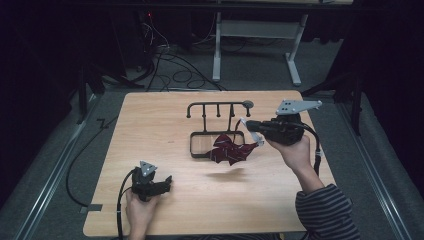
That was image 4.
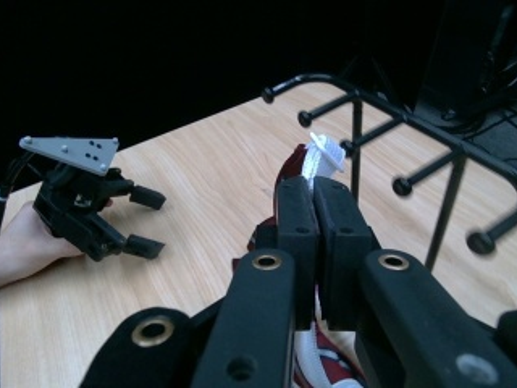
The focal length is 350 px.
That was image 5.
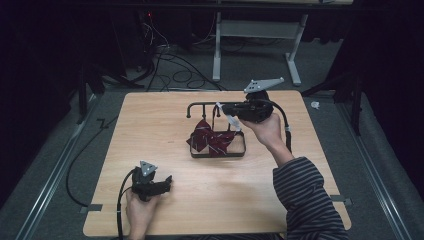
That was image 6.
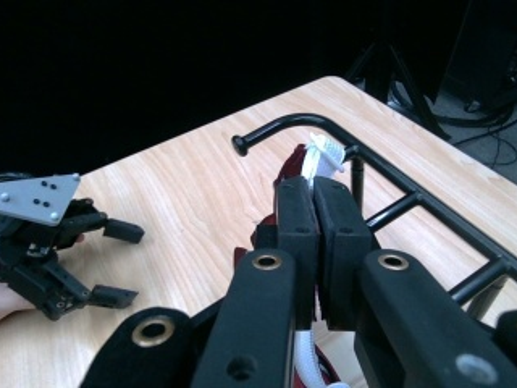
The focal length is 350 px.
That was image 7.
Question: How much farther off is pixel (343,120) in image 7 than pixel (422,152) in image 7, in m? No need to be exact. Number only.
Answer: 0.07

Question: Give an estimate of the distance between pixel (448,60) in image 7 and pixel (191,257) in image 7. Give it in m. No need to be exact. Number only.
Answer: 1.28

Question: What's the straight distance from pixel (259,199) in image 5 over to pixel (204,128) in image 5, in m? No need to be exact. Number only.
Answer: 0.20

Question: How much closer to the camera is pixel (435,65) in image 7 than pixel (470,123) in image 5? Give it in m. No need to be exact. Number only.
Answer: 0.26

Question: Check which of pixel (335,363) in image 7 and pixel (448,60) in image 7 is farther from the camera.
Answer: pixel (448,60) in image 7

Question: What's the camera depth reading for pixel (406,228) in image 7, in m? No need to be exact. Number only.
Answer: 0.37

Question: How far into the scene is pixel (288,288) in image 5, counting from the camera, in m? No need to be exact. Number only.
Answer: 0.06

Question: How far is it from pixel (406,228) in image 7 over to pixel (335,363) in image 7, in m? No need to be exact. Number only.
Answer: 0.17

